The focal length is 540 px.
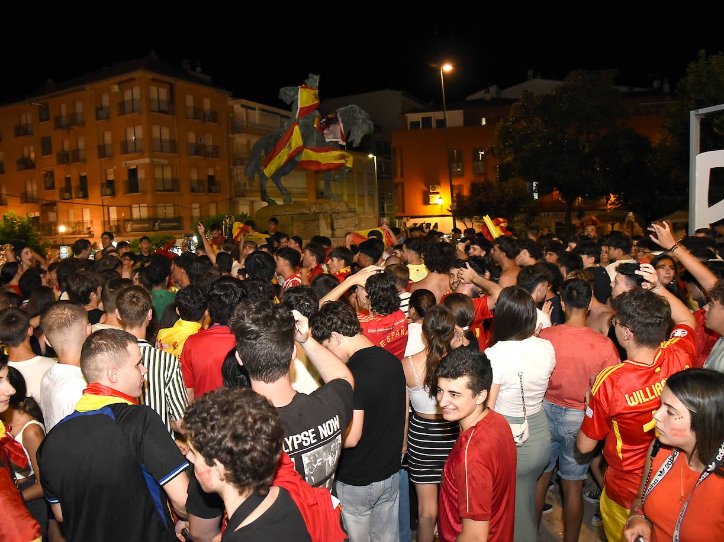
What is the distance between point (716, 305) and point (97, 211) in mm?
39990

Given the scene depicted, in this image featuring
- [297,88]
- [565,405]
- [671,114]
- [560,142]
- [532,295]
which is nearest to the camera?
[565,405]

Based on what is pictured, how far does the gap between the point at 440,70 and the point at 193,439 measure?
95.0ft

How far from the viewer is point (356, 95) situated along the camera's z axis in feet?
168

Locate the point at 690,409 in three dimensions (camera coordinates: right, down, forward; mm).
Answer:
(1332, 562, 2222)

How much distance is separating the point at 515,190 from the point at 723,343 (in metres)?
32.8

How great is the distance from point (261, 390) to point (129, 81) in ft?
128

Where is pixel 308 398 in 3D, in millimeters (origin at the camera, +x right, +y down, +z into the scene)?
(-257, 606, 2545)

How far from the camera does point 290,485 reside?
2.01 m

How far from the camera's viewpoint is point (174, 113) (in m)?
37.3

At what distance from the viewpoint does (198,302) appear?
4.39 meters

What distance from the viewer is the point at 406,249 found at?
25.0 feet

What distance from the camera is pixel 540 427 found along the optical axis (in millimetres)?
3686

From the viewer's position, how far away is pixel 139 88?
35.5 meters

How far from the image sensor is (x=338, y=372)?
291cm

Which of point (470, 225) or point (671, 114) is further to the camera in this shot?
point (470, 225)

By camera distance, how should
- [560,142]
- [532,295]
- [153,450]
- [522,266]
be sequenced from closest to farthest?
[153,450], [532,295], [522,266], [560,142]

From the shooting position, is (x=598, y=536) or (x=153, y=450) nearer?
(x=153, y=450)

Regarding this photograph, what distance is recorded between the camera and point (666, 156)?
23.2 meters

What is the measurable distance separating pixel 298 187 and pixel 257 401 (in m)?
42.5

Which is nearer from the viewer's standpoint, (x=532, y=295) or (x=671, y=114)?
(x=532, y=295)

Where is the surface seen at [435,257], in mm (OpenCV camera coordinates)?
(854, -159, 6290)

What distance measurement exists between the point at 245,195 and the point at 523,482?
129 feet
